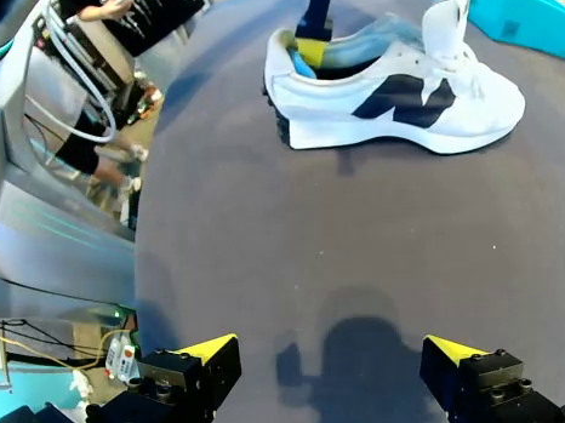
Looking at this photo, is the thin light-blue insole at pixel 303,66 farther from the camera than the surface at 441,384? yes
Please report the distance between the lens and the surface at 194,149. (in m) around 0.330 meters
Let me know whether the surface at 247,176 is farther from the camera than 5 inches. yes
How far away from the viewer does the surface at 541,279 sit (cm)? around 14.5 centimeters
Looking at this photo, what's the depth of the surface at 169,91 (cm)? around 43.5 centimeters
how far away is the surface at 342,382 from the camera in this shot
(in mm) around 175 millimeters
